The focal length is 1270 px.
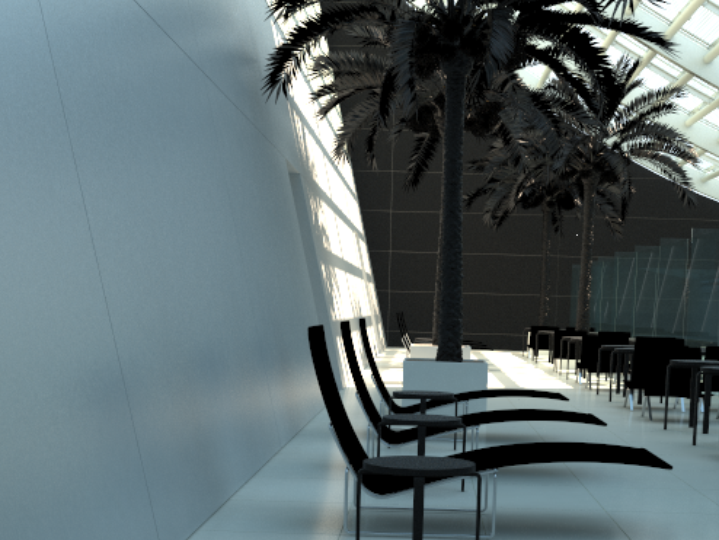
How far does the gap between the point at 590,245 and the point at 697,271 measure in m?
8.17

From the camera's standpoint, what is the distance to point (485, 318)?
3993cm

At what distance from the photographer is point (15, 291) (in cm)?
485

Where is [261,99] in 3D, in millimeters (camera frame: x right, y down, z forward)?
(-1172, -2007, 15846)

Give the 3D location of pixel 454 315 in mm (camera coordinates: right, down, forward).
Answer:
(1150, 548, 15377)

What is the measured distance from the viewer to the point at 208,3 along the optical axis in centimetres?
1266

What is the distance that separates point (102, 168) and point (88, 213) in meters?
0.57

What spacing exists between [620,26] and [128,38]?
845cm

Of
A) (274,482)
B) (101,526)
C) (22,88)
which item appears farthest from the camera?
(274,482)

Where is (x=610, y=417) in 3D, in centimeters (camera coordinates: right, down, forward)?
(309, 180, 1544)

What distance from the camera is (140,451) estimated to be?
615cm

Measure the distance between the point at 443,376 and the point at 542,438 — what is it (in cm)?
248

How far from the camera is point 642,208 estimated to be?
1566 inches

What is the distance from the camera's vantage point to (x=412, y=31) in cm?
1445

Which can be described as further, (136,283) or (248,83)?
(248,83)

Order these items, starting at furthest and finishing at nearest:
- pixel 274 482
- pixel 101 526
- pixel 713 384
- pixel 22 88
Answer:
pixel 713 384 → pixel 274 482 → pixel 22 88 → pixel 101 526

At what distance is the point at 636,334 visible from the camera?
25946mm

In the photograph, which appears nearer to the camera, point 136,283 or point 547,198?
point 136,283

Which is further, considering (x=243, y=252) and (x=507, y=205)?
(x=507, y=205)

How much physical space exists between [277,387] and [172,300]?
4054 millimetres

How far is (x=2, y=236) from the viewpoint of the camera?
4852 millimetres

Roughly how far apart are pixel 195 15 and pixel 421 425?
4.78 metres

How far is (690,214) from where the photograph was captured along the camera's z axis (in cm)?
3969
